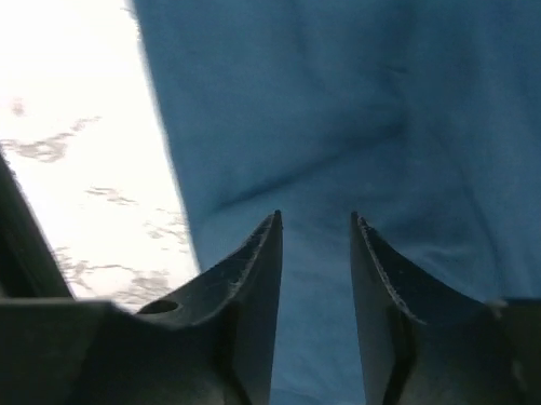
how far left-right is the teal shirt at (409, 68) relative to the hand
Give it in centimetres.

right by 3.7 cm

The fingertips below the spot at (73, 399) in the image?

no

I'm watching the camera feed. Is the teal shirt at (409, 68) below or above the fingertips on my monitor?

above

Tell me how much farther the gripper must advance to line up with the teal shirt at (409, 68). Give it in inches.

2.2 in

